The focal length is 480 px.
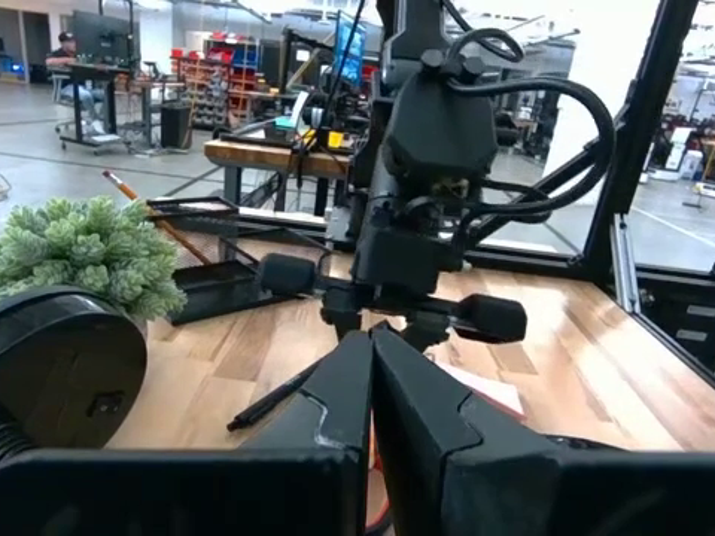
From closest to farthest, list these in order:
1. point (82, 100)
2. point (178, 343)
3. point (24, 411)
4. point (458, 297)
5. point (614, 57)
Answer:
point (24, 411), point (178, 343), point (458, 297), point (614, 57), point (82, 100)

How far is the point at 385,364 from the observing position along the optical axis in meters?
0.086

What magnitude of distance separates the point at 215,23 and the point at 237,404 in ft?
15.890

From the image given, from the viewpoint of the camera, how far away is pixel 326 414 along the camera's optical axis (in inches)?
2.59

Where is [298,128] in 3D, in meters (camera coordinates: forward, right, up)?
(2.056, -0.254, 0.595)

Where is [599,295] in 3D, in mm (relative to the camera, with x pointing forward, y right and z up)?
(711, 349, -40)

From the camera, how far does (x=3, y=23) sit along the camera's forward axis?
4.757 metres

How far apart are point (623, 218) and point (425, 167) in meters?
0.552

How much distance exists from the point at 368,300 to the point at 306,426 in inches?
10.57

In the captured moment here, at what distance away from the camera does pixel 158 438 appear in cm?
31.9

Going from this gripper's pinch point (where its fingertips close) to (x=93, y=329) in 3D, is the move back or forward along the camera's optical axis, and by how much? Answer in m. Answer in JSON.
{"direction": "forward", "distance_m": 0.129}

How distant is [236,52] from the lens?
446.0 centimetres

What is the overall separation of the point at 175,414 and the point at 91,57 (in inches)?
201.67

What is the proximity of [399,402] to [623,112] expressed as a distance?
750 millimetres

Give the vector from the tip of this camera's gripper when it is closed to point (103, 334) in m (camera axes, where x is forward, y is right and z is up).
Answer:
(0.137, -0.139, -0.015)

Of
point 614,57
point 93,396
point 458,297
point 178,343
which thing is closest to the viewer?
point 93,396

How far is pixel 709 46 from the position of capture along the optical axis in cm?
423.7

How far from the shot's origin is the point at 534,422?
39.7cm

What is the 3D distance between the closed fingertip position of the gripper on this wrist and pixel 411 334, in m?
0.225

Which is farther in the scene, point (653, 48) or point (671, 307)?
point (671, 307)

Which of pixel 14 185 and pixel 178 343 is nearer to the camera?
pixel 178 343

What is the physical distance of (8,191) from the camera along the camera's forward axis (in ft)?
10.509

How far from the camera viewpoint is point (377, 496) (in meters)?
0.298

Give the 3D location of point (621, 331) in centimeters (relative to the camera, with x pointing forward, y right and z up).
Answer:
(59.7, 32.0, -7.7)

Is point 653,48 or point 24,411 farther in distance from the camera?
point 653,48

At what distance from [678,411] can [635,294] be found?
0.268 m

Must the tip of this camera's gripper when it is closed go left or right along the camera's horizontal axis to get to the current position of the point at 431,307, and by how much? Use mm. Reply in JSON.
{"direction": "right", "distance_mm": 45}
